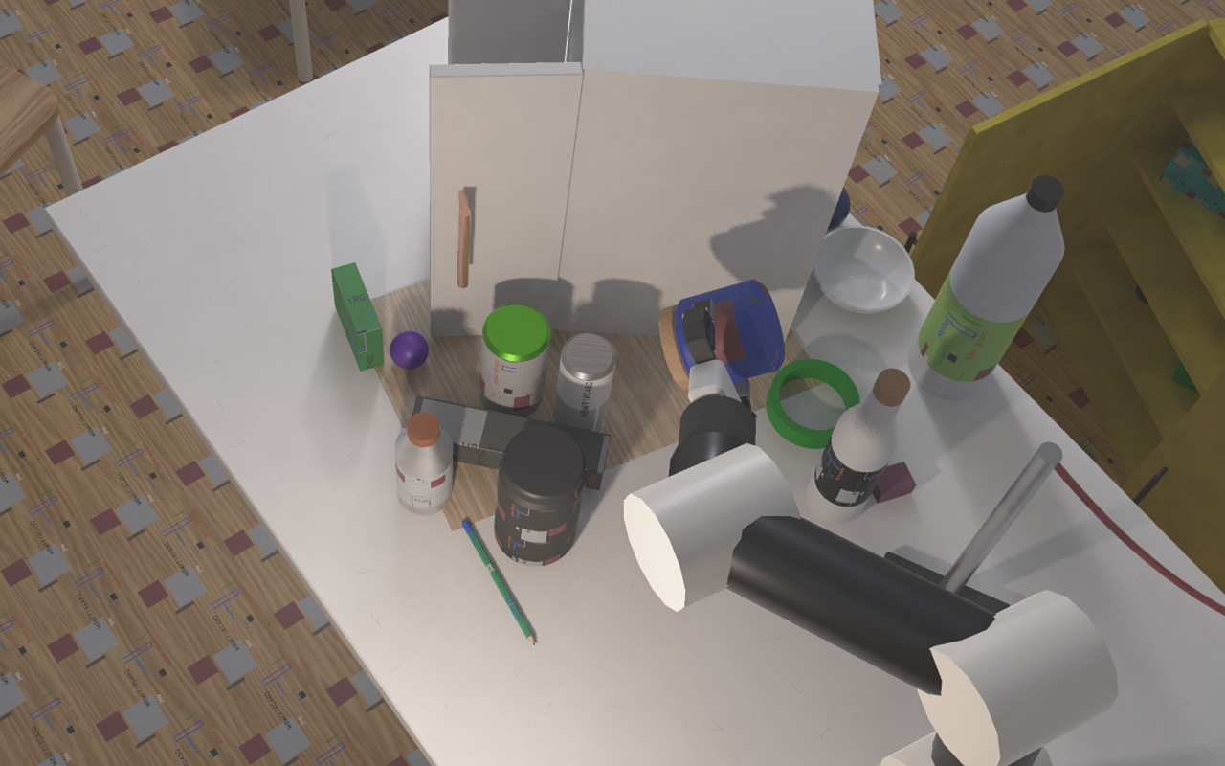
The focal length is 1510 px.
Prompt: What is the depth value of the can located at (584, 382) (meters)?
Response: 1.43 m.

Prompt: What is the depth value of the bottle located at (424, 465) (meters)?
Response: 1.39 m.

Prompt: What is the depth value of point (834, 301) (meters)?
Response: 1.62 m.

